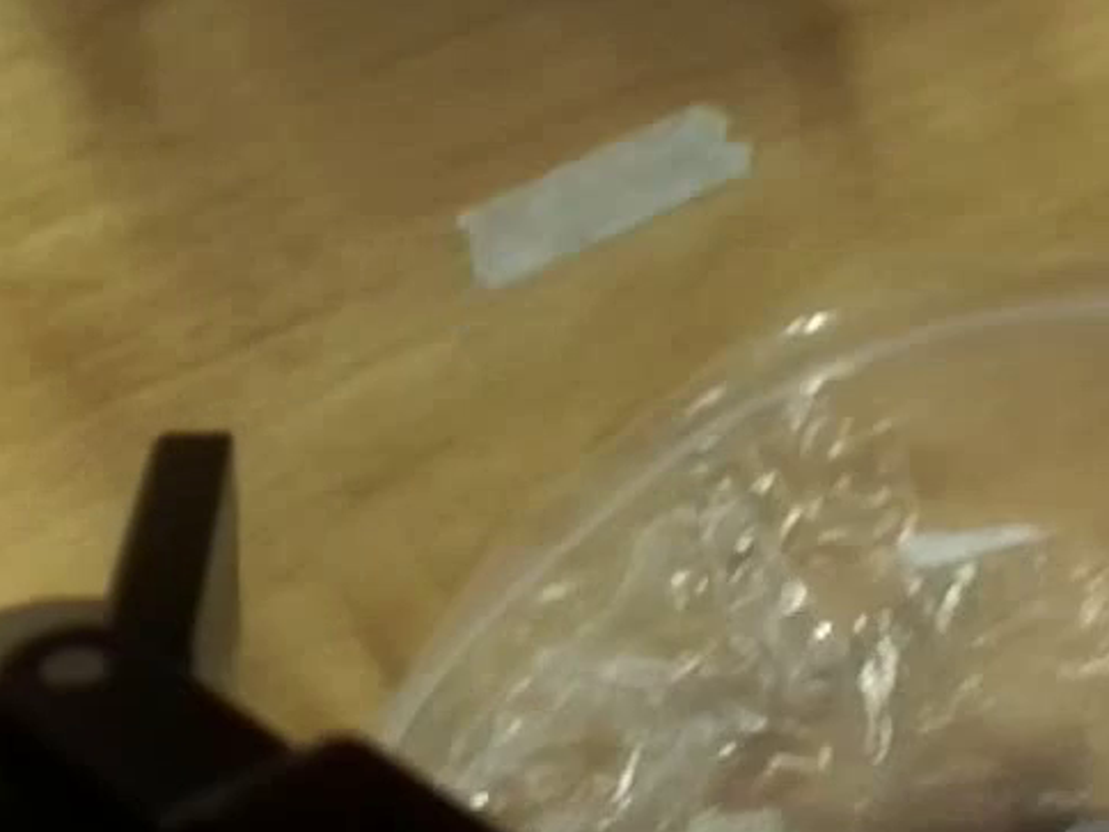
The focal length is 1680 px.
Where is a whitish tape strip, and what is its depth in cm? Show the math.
Location: (601, 198)
Endpoints: (467, 259), (732, 133)
Apparent span = √((732 - 467)² + (259 - 133)²) = 293 px
Real span ≈ 4.0 cm
Distance from the camera = focal length × real span / apparent span = 1680 × 4.0 / 293 = 22.9 cm
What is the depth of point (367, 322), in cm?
23.8
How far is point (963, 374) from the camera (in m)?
0.25
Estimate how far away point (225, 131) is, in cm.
22.3
